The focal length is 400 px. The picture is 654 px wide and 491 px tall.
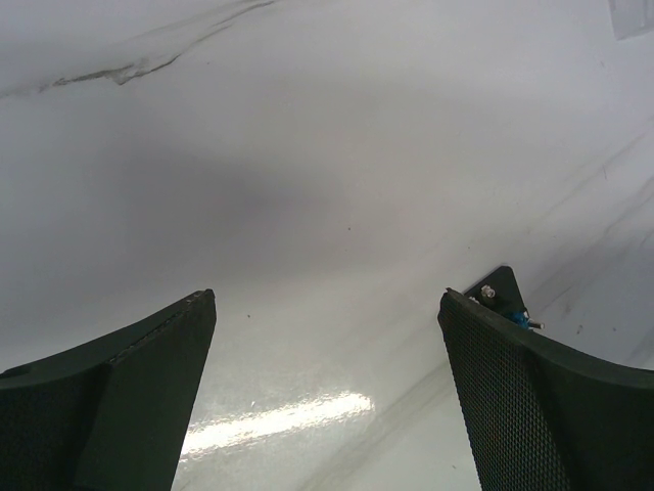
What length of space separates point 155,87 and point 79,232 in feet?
0.242

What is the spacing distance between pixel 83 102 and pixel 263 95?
0.268 feet

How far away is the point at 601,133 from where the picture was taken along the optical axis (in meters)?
0.333

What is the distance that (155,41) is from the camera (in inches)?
7.21

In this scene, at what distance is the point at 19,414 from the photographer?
0.064 m

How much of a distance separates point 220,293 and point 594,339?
1.010 feet

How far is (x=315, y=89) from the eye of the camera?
8.58 inches

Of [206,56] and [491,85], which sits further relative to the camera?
[491,85]

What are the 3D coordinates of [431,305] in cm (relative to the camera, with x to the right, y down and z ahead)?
(6.6, 3.7, 25.3)

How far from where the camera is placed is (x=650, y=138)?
0.365m

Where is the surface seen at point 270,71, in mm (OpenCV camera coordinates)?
(-30, -91, 207)

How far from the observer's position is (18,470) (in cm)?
6.7

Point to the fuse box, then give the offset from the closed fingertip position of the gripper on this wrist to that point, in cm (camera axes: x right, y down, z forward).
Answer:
[498,292], offset (12.3, 1.3, 12.3)

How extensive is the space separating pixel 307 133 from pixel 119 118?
0.091 metres

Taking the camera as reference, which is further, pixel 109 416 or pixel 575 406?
pixel 109 416

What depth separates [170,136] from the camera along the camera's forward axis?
0.186m

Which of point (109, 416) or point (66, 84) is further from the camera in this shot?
point (66, 84)

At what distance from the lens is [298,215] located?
0.214m
